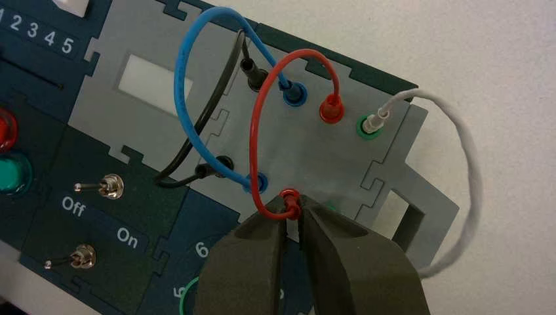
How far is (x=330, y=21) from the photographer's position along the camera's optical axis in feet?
0.796

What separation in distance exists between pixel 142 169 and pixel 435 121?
22.9 centimetres

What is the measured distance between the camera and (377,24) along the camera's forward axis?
0.774 ft

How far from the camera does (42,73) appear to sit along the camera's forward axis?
19.2 centimetres

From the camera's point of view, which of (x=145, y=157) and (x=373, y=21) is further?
(x=373, y=21)

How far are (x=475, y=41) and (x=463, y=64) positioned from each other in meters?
0.021

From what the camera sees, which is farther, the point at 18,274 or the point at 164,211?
the point at 18,274

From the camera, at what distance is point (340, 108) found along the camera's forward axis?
15.1 cm

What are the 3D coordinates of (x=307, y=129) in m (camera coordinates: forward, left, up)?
(0.162, -0.018, 0.017)

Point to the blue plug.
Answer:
(261, 181)

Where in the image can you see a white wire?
(469,163)

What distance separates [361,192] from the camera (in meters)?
0.158

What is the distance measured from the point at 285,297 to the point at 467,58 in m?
0.231

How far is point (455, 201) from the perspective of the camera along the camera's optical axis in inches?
9.04

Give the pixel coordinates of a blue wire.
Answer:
(179, 98)

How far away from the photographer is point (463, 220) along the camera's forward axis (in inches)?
9.02

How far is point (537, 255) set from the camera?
0.219 m

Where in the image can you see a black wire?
(210,105)

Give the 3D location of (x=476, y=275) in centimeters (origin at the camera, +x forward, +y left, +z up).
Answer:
(22.8, -16.5, -9.7)

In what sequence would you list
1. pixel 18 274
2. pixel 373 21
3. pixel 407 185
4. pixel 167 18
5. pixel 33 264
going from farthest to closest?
pixel 18 274 > pixel 373 21 > pixel 33 264 > pixel 167 18 > pixel 407 185

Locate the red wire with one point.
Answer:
(253, 141)

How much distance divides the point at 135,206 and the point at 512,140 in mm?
288
